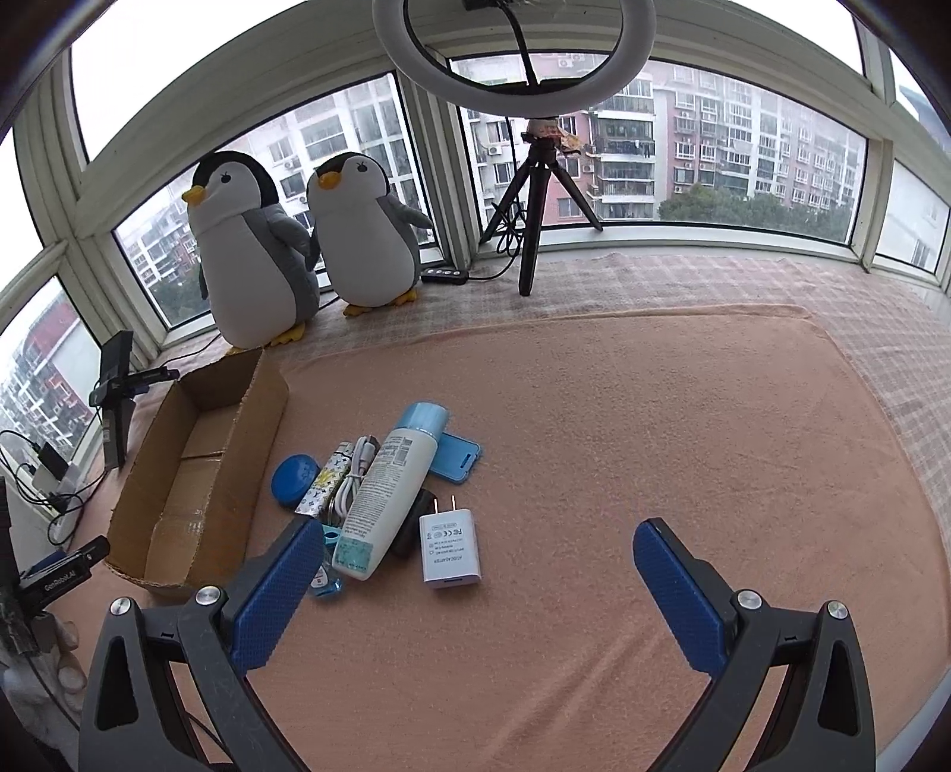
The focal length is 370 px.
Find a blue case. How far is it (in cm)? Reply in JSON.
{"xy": [457, 454], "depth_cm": 28.7}
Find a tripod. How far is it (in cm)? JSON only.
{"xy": [539, 164], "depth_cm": 36.4}
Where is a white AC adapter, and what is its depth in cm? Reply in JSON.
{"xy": [447, 534], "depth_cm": 22.5}
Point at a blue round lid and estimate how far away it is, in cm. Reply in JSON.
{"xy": [292, 478], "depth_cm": 28.6}
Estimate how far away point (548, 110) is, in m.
0.29
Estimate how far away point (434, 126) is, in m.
0.34
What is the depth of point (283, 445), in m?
0.33
